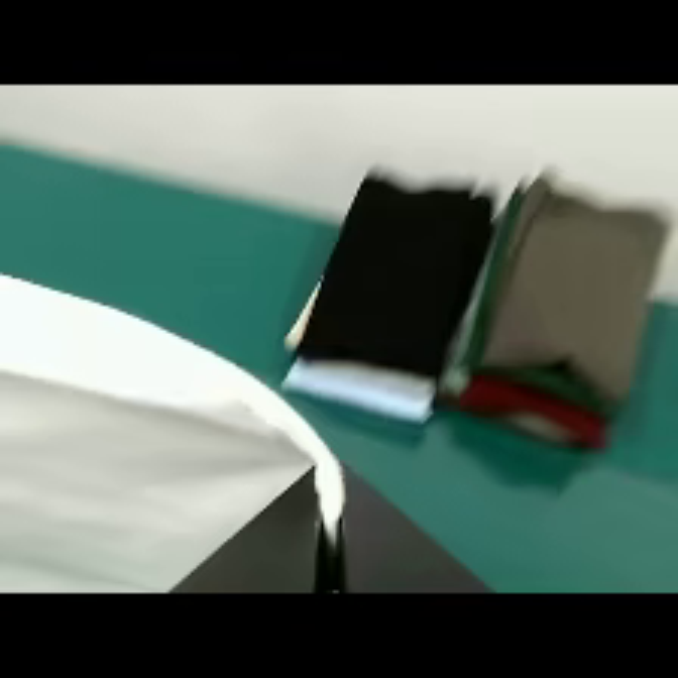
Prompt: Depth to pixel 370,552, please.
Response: About 118 millimetres.

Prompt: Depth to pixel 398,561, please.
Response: About 113 millimetres.

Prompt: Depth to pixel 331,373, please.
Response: About 699 millimetres.

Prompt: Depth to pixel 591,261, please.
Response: About 736 millimetres.

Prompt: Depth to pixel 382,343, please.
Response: About 683 millimetres.

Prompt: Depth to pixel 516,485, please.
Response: About 677 millimetres.

